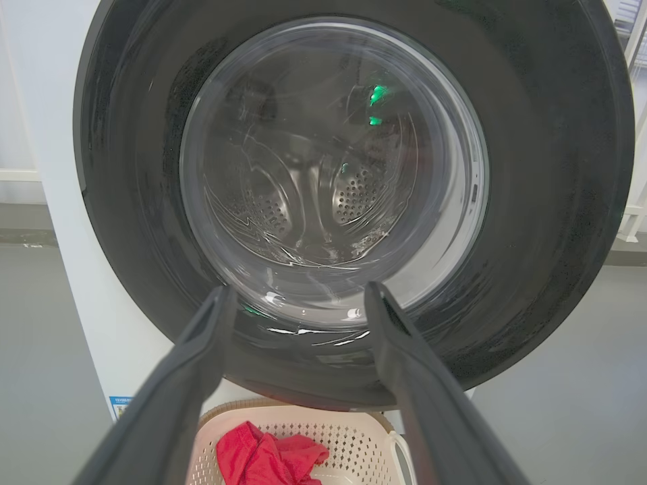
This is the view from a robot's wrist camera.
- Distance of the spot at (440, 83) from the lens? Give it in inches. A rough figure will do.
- 13 in
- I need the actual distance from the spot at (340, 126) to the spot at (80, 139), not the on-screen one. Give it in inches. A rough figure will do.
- 10 in
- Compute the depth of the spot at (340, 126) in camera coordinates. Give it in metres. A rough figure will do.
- 0.36 m
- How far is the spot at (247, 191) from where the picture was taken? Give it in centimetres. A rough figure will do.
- 38 cm
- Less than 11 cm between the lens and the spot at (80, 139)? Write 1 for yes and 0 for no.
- 0
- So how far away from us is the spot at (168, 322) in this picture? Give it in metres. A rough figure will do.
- 0.37 m
